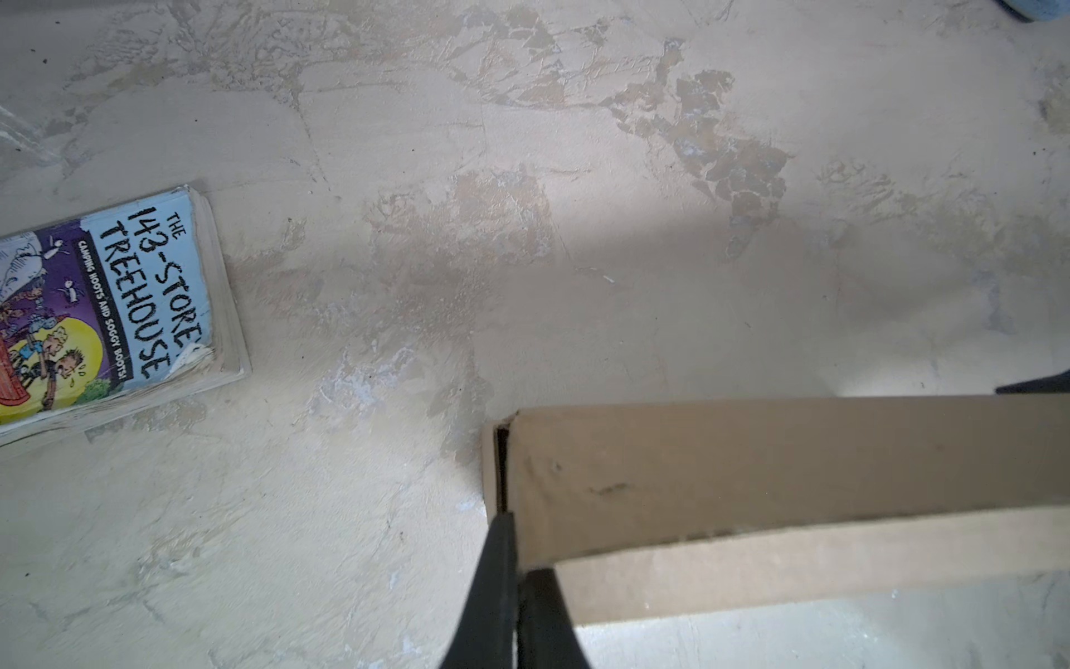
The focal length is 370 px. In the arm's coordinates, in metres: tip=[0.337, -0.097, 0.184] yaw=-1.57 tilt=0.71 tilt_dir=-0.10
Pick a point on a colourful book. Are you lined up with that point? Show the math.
Colourful book: at (105, 313)
Spot straight below the gripper: (488, 463)
Error right in the picture ≈ -0.238 m
Error up in the picture ≈ 0.089 m
Picture right, in the arm's axes = (cos(yaw), sin(yaw)) = (cos(-1.57), sin(-1.57)) = (0.001, -1.000)
Picture up, in the arm's axes = (-sin(yaw), cos(yaw)) = (1.000, 0.001)
Move = error right × picture right + error up × picture up = -0.238 × (0.001, -1.000) + 0.089 × (1.000, 0.001) = (0.089, 0.238) m
New position = tip + move = (0.337, -0.097) + (0.089, 0.238) = (0.426, 0.141) m
Distance to move = √(0.089² + 0.238²) = 0.254 m
Lined up (within 0.02 m)? 0.254 ≥ 0.02, so no
